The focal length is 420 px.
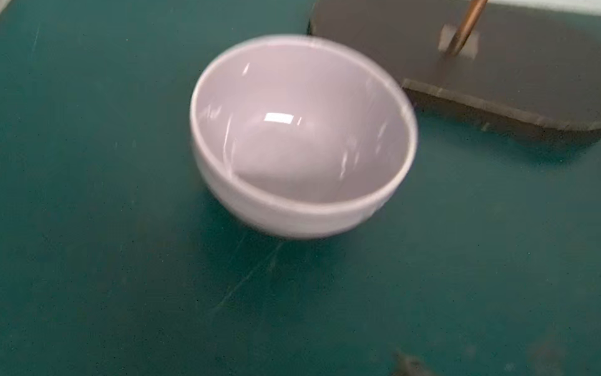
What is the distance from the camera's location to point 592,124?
1.055 feet

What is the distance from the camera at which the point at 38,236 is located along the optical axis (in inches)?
8.61

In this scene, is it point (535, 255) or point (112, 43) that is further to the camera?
point (112, 43)

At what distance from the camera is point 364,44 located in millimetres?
331

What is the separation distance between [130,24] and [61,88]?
0.088 metres

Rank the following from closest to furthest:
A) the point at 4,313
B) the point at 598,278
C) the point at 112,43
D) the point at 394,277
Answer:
the point at 4,313 < the point at 394,277 < the point at 598,278 < the point at 112,43

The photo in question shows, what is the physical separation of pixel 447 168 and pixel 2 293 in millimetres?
276

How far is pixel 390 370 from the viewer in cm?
22.7

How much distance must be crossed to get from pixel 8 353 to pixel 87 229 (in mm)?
72

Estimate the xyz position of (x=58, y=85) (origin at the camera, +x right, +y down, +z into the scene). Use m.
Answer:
(-0.183, -0.072, 0.280)

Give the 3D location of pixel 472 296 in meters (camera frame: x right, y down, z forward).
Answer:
(0.083, 0.051, 0.257)

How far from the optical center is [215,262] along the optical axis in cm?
23.5

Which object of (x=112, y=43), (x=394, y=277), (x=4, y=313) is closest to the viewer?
(x=4, y=313)

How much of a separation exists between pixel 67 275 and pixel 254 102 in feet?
0.481

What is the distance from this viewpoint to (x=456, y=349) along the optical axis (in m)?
0.240

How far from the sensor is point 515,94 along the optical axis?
326mm

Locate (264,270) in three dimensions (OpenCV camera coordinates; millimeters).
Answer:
(-22, 42, 239)

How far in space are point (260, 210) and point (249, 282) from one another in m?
0.054

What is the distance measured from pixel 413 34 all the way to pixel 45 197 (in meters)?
0.288

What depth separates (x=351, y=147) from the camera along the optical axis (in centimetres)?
26.4

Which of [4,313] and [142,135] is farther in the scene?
[142,135]

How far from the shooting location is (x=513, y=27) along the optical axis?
36.8cm

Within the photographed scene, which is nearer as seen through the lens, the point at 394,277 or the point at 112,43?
the point at 394,277
